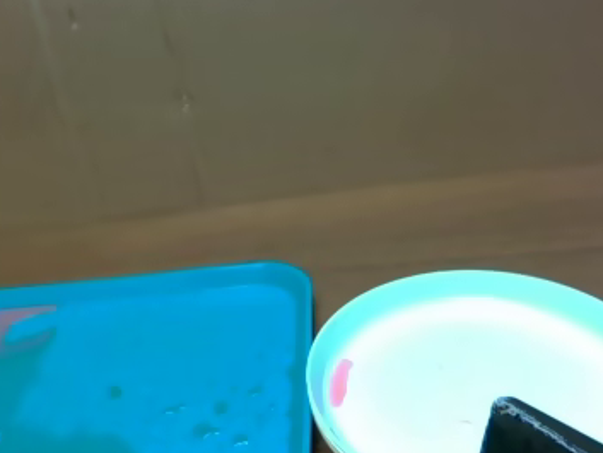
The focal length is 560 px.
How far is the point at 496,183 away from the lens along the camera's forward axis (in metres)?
0.583

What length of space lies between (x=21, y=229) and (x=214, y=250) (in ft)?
0.976

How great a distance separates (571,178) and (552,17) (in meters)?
0.150

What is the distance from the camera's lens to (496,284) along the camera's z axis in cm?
38.7

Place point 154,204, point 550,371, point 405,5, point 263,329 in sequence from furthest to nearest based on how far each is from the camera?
point 154,204 → point 405,5 → point 263,329 → point 550,371

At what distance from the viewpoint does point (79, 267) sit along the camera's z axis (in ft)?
1.805

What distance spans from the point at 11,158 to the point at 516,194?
556 mm

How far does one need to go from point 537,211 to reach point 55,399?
43.0 centimetres

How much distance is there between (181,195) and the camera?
637 mm

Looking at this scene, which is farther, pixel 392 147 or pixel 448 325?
pixel 392 147

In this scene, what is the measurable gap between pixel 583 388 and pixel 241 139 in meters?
0.399

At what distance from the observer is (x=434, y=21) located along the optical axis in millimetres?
548

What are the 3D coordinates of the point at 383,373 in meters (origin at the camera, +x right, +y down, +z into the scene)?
(0.049, 0.090, 0.352)

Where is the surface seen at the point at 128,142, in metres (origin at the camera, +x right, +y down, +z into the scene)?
(-0.198, -0.096, 0.612)

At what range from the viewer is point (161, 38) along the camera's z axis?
56.3cm

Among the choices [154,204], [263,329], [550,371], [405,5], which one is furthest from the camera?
[154,204]

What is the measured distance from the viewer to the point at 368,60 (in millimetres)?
566

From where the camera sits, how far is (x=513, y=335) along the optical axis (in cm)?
36.7

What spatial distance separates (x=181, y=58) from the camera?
0.571 meters

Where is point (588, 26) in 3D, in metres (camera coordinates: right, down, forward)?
(0.256, -0.182, 0.546)

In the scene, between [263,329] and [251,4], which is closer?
[263,329]

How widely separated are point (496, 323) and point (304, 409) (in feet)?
0.452
